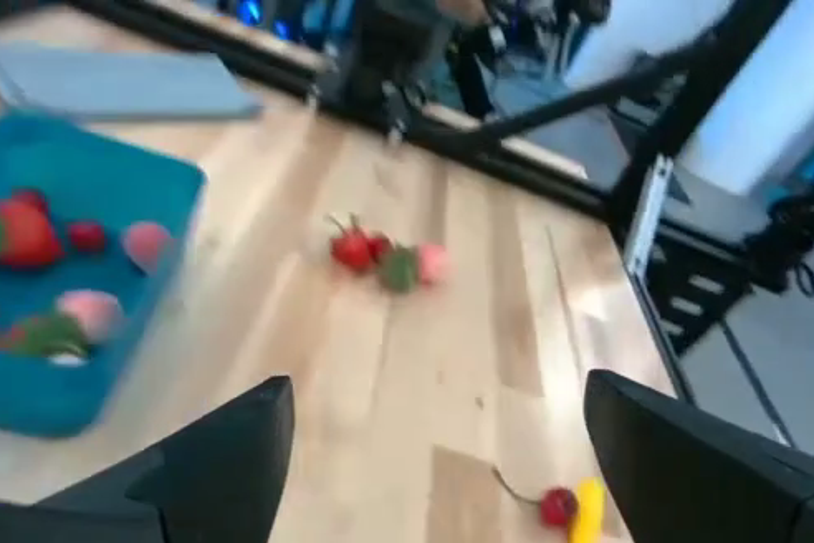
**Question:** If the arm is centered on the stem at pixel [520, 497] and needs to be centered on the red strawberry at pixel [20, 242], does it move left or right in the camera view?
**Answer:** Left.

**Question:** In the camera image, which way does the gripper travel when it goes straight from the red strawberry at pixel [20, 242] over to the red cherry at pixel [556, 505]: left or right?
**Answer:** Right.

